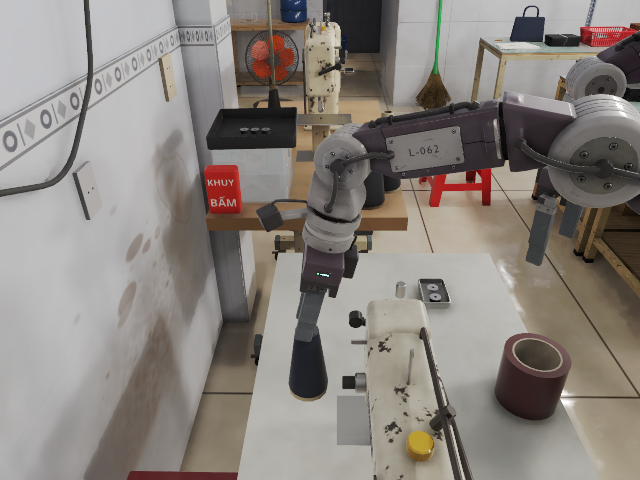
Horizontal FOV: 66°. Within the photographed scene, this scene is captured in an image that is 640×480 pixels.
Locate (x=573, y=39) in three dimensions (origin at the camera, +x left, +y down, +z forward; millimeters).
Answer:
(-1741, -1377, 3377)

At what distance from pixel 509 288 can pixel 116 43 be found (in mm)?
1924

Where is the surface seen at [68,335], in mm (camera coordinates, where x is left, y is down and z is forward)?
(459, 174, 897)

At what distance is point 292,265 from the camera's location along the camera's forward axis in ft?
4.01

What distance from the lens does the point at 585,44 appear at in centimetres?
345.8

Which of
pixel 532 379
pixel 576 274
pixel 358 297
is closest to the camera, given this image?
pixel 532 379

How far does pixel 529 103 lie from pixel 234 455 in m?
1.46

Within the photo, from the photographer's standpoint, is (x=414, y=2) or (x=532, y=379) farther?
(x=414, y=2)

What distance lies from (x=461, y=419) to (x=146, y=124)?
101.0cm

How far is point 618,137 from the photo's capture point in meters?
0.43

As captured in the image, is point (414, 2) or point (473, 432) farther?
point (414, 2)

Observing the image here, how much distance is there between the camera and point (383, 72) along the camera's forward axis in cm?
604.7

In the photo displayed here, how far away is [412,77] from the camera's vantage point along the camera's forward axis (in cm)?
466.8

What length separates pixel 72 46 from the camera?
92.1 cm

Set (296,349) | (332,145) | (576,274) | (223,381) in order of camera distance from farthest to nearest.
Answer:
(576,274) → (223,381) → (296,349) → (332,145)

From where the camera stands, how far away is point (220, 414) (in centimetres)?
171.7

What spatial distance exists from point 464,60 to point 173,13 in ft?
12.13

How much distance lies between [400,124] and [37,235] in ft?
2.06

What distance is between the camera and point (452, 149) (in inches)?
19.57

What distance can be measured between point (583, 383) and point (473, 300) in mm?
1032

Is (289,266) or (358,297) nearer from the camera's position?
(358,297)

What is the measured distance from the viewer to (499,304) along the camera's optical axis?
3.545 feet

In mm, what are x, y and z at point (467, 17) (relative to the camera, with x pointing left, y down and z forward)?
(-1315, -1984, 4384)
